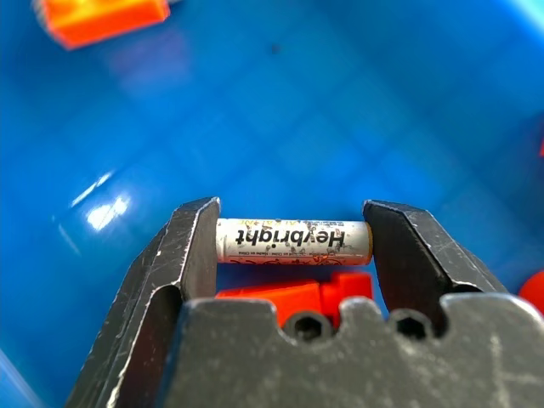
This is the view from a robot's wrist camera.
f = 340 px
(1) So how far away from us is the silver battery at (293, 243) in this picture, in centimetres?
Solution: 10.1 cm
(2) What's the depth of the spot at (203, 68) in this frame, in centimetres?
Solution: 11.7 cm
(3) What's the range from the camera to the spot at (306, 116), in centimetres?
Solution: 11.7 cm
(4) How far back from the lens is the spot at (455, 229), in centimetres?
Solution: 11.2 cm
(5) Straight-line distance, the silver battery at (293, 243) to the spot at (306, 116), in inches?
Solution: 1.8 in
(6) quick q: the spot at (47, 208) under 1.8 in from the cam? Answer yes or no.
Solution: no
